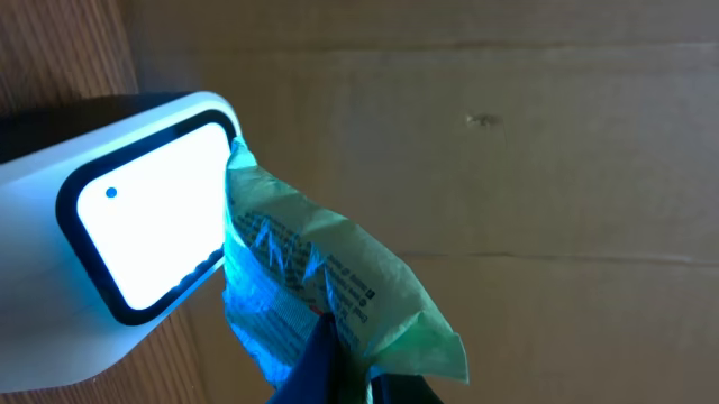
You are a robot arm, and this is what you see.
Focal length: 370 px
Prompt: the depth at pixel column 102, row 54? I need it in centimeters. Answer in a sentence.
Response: Its depth is about 21.1 centimetres.

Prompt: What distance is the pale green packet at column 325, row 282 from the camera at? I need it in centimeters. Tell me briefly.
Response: Around 9.2 centimetres.

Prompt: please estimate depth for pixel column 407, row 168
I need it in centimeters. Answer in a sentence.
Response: That's 26.5 centimetres.

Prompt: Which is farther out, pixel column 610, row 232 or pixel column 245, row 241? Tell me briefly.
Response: Pixel column 610, row 232, by depth.

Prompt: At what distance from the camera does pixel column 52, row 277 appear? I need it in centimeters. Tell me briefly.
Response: Estimated at 12.3 centimetres.

